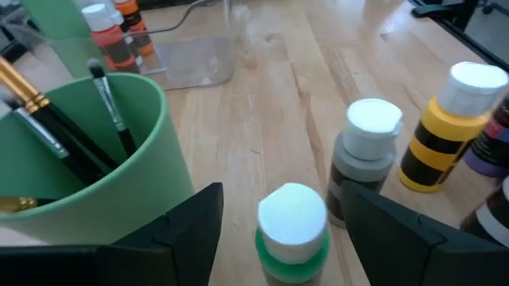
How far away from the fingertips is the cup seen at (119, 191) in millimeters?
63
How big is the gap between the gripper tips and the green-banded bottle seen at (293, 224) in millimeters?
15
